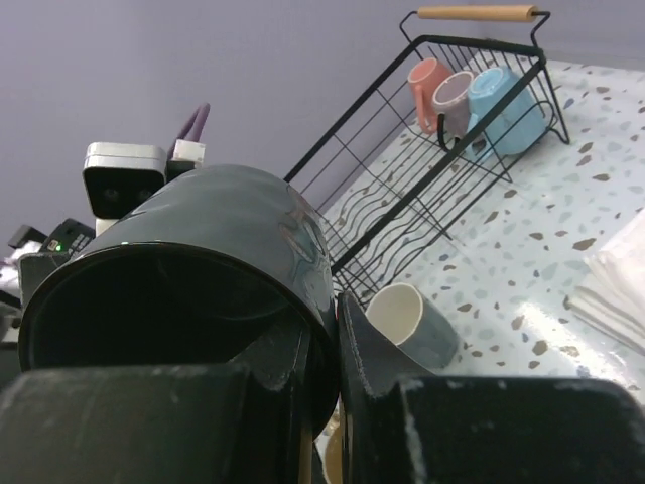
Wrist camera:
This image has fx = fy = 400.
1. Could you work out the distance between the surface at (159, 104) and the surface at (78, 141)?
The distance is about 156 millimetres.
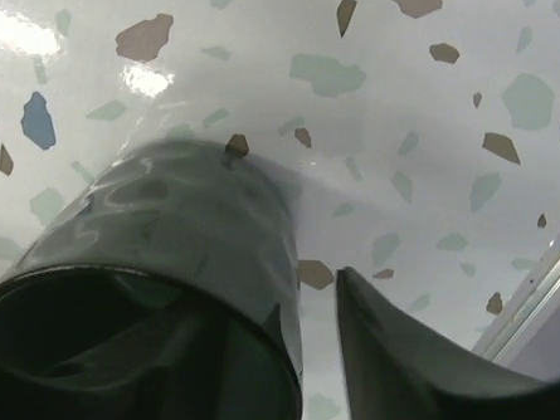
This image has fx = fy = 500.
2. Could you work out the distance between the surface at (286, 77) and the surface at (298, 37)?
The distance is about 14 millimetres.
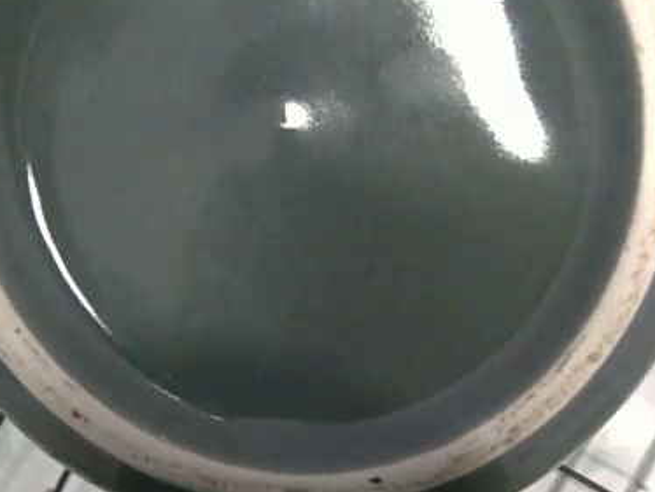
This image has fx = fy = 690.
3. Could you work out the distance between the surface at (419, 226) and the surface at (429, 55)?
The distance is about 18 millimetres.
